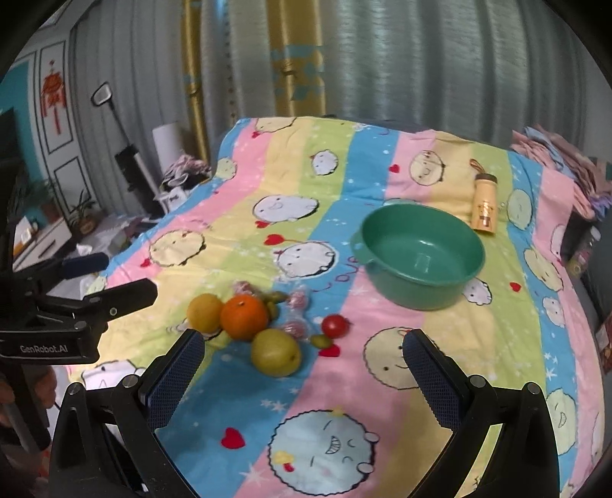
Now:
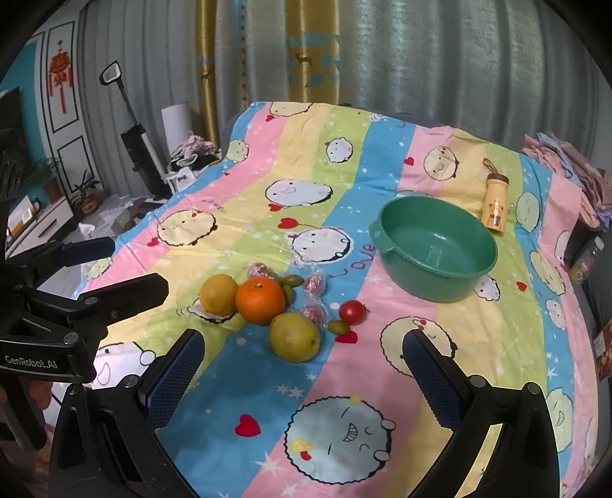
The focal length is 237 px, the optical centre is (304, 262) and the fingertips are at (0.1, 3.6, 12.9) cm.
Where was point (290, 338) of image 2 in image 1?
[270, 354]
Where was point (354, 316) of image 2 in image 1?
[336, 330]
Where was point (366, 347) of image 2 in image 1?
[349, 360]
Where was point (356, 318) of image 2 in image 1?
[339, 331]
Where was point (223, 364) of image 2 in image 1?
[209, 380]
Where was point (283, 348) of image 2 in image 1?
[264, 363]
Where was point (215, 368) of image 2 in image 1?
[202, 383]
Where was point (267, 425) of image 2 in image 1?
[251, 438]
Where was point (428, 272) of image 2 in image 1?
[410, 282]
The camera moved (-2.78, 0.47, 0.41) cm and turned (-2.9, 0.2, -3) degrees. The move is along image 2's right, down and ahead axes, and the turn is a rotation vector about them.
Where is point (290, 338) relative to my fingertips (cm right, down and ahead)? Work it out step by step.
Match in image 1: (270, 354)
Lens distortion: too large to triangulate
Depth by eye ≈ 23.6 cm
Right of the camera ≈ -1.4 cm
Down from the camera ≈ 8.0 cm
Offset = (right, down, depth) - fingertips = (-1.4, 8.0, 23.6) - (0.1, 3.6, 12.9) = (-1.5, 4.4, 10.7) cm
Between the fingers? no
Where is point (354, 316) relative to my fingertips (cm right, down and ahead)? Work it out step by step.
Match in image 1: (336, 330)
Lens distortion: small
With the camera's turn undone = (336, 330) rotated by (2.9, -0.2, 3) degrees = (331, 319)
Disparity in x = 331 - 354 = -23 px
Pixels from centre = 331 - 304 = 27 px
Depth = (focal length · move right - pixels from centre · move ahead) / disparity = (237 · (-2.78) - 27 · 0.41) / (-23) = (-658.86 - 11.07) / (-23) = -669.93 / (-23) = 29.1 cm
Right of the camera ≈ 6.4 cm
Down from the camera ≈ 6.9 cm
Offset = (right, down, depth) - fingertips = (6.4, 6.9, 29.1) - (0.1, 3.6, 12.9) = (6.3, 3.3, 16.2) cm
Between the fingers? no
